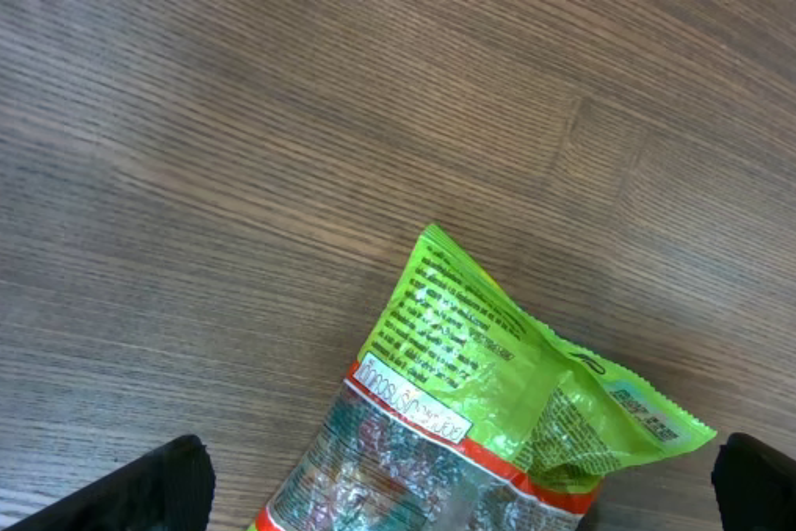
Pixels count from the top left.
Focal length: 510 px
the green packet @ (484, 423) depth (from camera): 7.5 inches
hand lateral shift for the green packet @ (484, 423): right: 0.3 inches
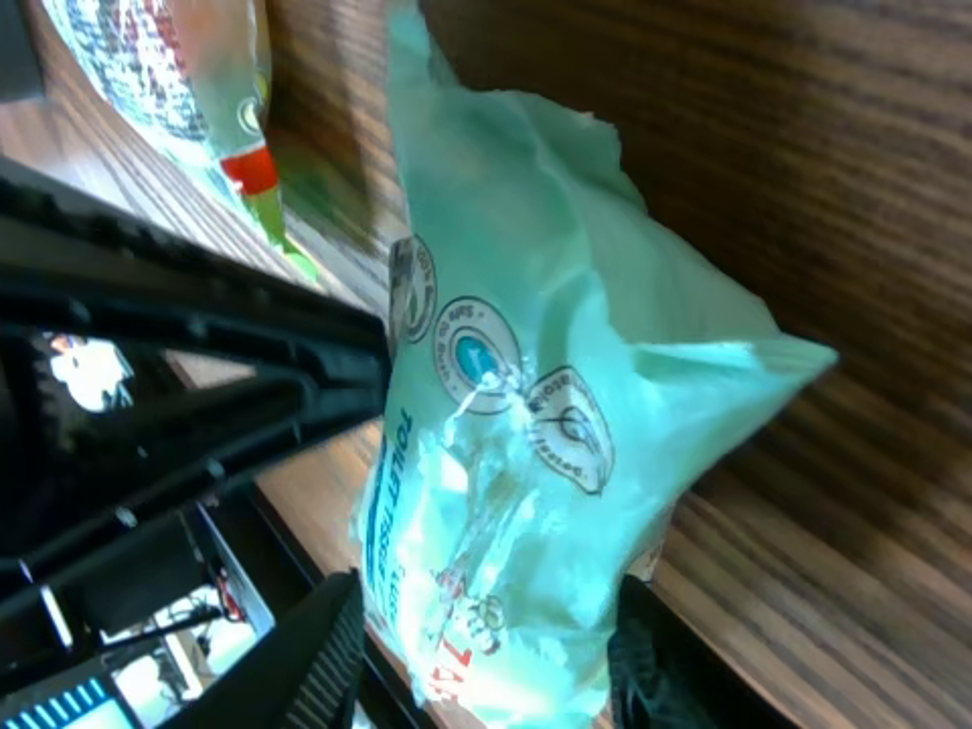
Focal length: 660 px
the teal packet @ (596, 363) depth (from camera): 2.8 inches
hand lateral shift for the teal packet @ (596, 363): right: 0.5 inches
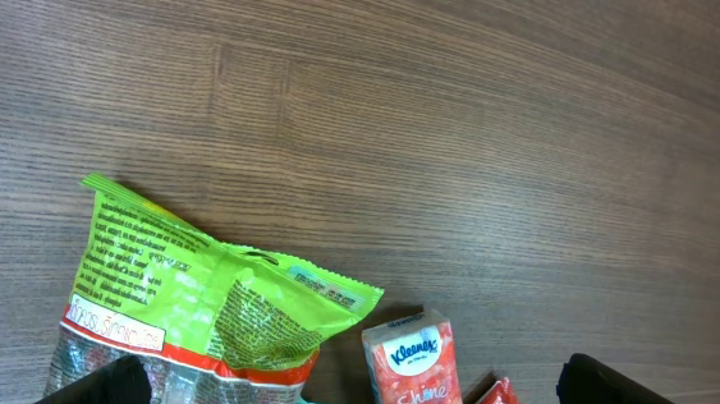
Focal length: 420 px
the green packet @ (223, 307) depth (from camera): 7.3 inches
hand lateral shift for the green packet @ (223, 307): left: 2.3 inches
